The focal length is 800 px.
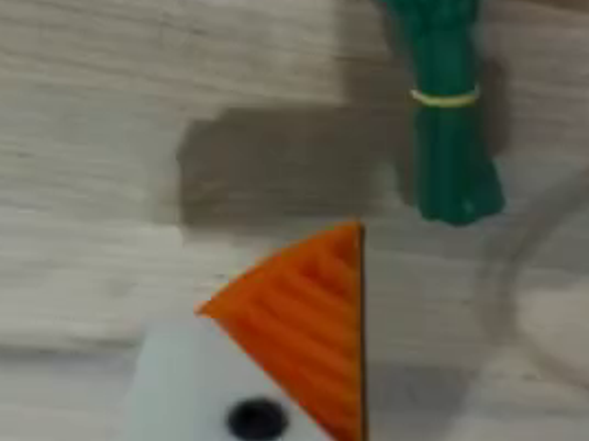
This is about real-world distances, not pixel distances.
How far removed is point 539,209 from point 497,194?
0.079ft

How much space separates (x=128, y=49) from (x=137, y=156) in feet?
0.114

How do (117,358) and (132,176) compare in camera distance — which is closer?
(132,176)

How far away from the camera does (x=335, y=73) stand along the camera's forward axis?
26.0 cm

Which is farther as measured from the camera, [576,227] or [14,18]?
[576,227]

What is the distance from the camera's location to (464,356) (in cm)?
30.1

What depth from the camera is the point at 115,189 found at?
10.62 inches

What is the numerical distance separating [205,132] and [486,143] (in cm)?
9.3

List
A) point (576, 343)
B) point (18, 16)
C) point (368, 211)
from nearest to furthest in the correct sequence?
point (18, 16) < point (368, 211) < point (576, 343)

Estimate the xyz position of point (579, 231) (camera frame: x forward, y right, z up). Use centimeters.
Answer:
(28.5, 10.4, -0.4)

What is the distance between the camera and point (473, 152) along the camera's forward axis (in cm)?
25.3

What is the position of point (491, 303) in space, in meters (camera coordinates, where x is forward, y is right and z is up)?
(0.293, 0.074, -0.031)

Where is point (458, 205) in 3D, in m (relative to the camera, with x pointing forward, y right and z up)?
(0.255, 0.053, 0.005)

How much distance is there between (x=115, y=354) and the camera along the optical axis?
291 mm

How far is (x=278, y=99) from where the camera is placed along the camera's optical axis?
0.859ft

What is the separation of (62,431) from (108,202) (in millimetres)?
91

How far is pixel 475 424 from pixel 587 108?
0.430 feet

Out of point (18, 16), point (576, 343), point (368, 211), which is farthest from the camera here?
point (576, 343)

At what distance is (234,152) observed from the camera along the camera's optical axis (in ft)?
0.877

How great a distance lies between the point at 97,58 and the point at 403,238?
117 mm

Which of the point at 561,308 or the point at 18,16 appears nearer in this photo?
the point at 18,16

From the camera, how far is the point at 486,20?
0.256m

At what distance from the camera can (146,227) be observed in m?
0.274
